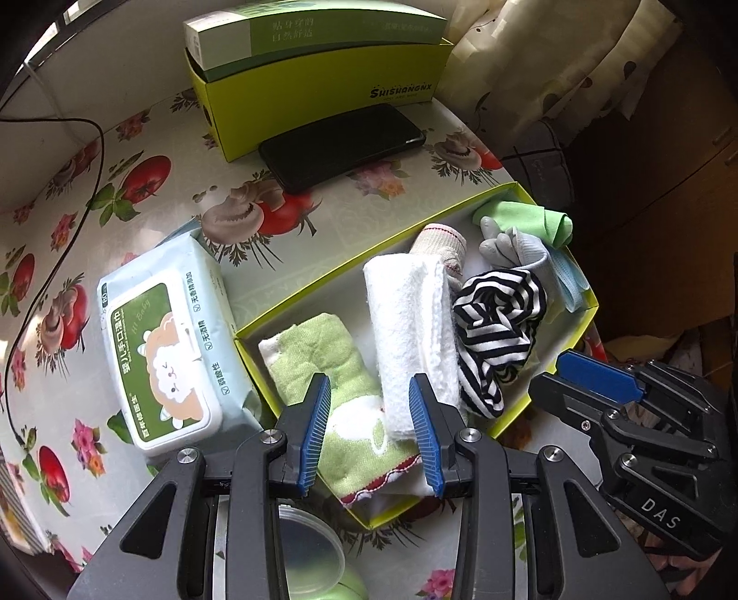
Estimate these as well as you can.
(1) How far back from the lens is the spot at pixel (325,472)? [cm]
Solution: 13.3 cm
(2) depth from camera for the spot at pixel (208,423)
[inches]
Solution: 4.5 in
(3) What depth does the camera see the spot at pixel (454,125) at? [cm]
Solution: 28.8 cm
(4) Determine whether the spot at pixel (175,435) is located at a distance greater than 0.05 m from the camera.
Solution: Yes
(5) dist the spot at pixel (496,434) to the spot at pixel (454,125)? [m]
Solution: 0.339 m
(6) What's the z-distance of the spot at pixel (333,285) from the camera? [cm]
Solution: 18.6 cm
